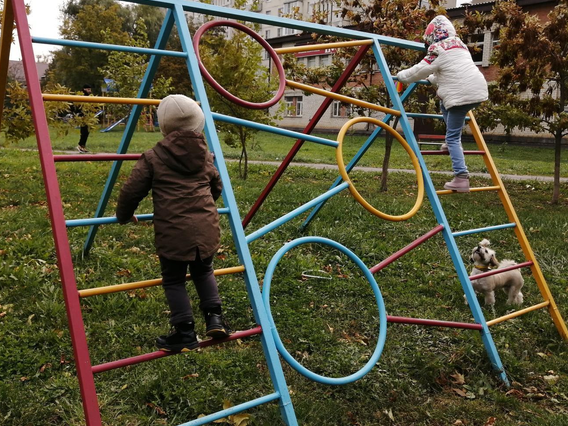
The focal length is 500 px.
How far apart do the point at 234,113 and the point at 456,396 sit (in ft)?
20.9

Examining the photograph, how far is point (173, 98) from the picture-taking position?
2.17 metres

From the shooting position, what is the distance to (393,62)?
7782 millimetres

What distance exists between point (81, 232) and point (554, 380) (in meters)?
3.91

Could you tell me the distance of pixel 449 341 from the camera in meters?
3.32

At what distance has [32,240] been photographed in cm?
426

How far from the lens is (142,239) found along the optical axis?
4.59m

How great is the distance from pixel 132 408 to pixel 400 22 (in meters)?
6.46

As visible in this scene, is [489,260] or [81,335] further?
[489,260]

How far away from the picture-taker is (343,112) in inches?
1061

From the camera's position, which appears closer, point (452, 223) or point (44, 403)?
point (44, 403)

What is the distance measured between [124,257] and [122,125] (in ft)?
76.8

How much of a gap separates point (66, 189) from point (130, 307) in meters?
3.70

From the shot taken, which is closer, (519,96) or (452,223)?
(452,223)

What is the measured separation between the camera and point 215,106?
8.30m

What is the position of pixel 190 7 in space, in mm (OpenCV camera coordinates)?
(-506, -1113, 2699)

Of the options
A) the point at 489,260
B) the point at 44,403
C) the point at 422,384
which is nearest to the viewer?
the point at 44,403

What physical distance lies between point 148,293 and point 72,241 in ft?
3.92

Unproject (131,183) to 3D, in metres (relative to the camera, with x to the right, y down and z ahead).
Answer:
(-0.62, -0.12, 2.04)

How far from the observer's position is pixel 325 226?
17.2ft

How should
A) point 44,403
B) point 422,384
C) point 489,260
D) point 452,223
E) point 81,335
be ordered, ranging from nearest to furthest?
point 81,335 < point 44,403 < point 422,384 < point 489,260 < point 452,223

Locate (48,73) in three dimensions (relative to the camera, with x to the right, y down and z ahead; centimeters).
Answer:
(-350, -207, 743)

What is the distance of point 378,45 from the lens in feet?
10.9
